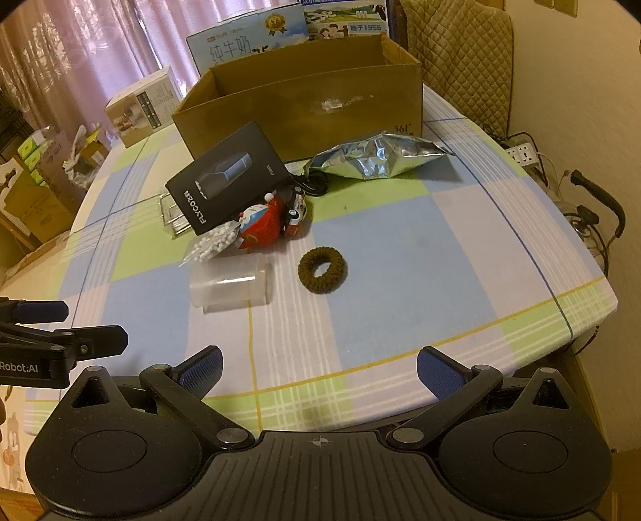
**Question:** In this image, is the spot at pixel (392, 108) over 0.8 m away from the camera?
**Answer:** No.

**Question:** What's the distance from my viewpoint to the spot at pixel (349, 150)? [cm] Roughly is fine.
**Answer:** 32 cm.

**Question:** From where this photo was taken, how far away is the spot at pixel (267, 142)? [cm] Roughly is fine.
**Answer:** 30 cm.

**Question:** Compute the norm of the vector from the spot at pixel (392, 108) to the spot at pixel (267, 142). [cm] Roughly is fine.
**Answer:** 18 cm.

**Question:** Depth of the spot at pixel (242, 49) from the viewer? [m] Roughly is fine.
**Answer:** 0.52 m.

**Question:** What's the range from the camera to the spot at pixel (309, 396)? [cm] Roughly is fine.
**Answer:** 23 cm.

